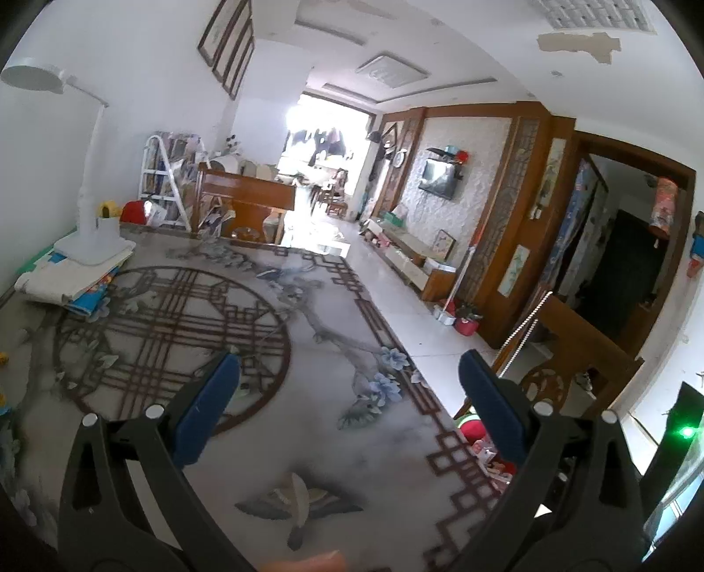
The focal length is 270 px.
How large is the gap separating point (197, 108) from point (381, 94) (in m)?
3.553

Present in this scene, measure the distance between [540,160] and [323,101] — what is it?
13.619ft

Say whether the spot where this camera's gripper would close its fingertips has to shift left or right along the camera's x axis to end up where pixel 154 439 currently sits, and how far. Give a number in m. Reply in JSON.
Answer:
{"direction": "left", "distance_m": 0.055}

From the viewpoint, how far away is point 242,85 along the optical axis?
2595 mm

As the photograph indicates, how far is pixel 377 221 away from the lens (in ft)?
13.264

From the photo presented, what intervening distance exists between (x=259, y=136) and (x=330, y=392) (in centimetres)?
371.1

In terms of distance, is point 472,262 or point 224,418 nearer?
point 224,418

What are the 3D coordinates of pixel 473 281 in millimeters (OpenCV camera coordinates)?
(1241, 58, 2526)

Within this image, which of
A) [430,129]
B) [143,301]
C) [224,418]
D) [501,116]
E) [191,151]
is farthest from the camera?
[430,129]

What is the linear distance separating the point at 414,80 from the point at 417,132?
1.039m

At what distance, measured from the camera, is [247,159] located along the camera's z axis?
3.267 metres

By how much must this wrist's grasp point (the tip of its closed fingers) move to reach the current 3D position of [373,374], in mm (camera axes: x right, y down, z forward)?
(40, 131, 306)

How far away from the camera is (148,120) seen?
0.764 metres

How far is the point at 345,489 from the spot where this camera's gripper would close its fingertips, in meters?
0.229

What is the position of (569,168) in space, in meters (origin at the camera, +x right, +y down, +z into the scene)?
(1.929, -0.944, 1.659)

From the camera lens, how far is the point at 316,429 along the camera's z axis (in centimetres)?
30.5

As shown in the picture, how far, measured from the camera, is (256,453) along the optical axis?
24.6cm

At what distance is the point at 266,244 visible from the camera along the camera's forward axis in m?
0.819

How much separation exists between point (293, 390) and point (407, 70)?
11.685ft

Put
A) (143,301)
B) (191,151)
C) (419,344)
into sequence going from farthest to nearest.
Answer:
1. (419,344)
2. (191,151)
3. (143,301)

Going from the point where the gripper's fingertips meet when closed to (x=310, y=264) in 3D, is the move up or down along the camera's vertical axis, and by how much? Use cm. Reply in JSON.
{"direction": "up", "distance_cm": 6.8}

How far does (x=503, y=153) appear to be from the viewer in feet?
7.383

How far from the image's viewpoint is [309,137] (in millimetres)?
4697

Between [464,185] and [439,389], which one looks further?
[464,185]

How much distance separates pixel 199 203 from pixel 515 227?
2.441 meters

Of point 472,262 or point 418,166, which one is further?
point 418,166

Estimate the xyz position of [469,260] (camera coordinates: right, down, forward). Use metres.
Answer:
(1.156, -0.148, 2.443)
